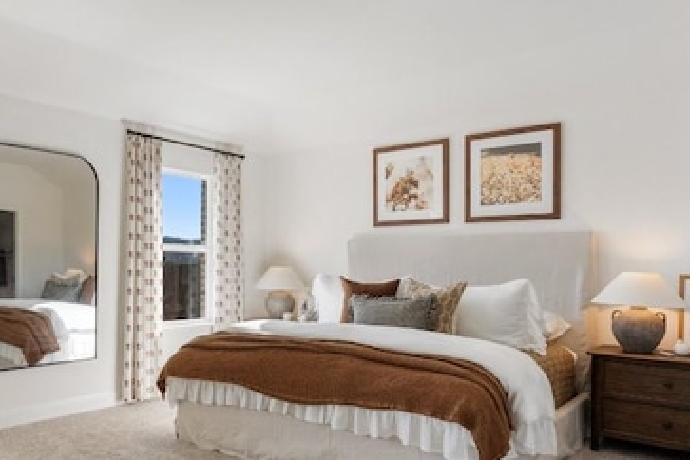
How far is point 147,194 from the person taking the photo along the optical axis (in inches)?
194

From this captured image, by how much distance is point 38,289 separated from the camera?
13.8 ft

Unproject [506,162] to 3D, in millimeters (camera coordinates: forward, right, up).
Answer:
(4894, 1179, 490)

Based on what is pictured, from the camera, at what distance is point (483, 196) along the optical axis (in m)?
4.99

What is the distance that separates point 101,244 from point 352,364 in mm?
2536

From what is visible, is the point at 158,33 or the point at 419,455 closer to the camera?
the point at 419,455

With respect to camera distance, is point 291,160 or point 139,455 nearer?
point 139,455

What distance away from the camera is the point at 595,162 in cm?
456

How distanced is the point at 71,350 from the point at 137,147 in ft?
5.58

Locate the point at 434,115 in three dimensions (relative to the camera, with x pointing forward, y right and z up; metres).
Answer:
(5.21, 0.69, 0.91)

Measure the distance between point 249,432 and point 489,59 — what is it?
10.2 ft

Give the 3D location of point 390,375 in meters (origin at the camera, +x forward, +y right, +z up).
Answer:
(2.93, 0.21, -0.70)

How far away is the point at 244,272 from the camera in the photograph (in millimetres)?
5946

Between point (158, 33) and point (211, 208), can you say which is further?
point (211, 208)

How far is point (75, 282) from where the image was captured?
174 inches

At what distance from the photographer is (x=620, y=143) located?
447 cm

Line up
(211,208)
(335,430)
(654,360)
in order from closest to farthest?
1. (335,430)
2. (654,360)
3. (211,208)

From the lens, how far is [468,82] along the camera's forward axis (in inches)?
195

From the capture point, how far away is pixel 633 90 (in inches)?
174

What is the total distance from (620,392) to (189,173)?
3.76m

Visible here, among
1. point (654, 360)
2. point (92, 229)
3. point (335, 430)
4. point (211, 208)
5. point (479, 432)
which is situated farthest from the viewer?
point (211, 208)

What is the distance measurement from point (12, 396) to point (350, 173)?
338 centimetres

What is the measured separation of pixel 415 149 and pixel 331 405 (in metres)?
2.82
